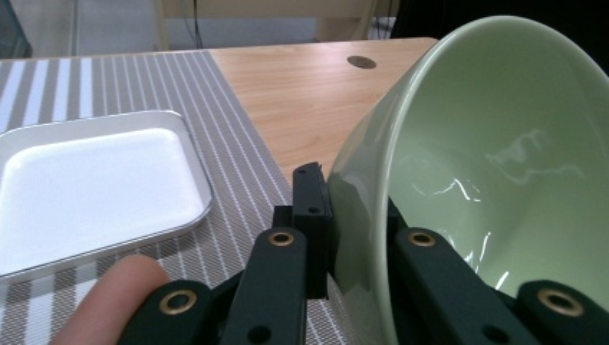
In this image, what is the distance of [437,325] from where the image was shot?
49mm

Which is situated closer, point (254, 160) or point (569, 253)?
point (569, 253)

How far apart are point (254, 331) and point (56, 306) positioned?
7.86 inches

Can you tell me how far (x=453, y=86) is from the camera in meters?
0.102

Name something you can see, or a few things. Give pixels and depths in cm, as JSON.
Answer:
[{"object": "bowl", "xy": [494, 160], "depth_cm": 11.9}]

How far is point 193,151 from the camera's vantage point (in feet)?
0.896

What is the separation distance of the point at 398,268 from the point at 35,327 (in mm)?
211

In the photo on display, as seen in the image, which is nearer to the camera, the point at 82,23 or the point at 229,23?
the point at 82,23

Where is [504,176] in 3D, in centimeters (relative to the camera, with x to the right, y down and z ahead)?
(7.7, 0.1, 11.9)

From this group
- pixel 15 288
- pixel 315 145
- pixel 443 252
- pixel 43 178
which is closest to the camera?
pixel 443 252

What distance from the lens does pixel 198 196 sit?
25.3 cm

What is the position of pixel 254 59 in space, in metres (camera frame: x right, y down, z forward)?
(-0.074, -0.168, 0.462)

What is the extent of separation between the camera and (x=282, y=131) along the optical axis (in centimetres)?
33.9

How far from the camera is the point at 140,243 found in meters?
0.209

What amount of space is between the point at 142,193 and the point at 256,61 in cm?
28.4

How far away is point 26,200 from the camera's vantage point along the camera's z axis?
0.752ft

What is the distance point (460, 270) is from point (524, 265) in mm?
81

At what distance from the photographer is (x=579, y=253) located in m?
0.103
